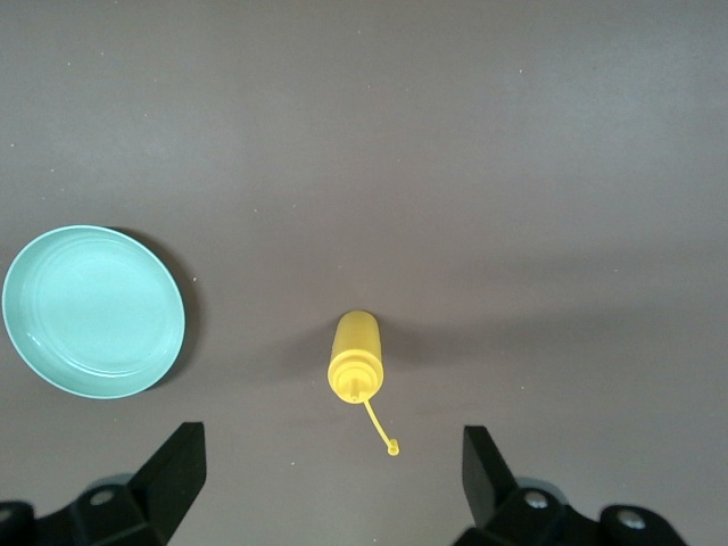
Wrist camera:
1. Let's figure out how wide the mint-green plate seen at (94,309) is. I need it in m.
0.199 m
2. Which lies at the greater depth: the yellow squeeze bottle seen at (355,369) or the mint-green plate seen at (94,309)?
the mint-green plate
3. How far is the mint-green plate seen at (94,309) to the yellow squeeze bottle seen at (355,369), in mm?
333 mm
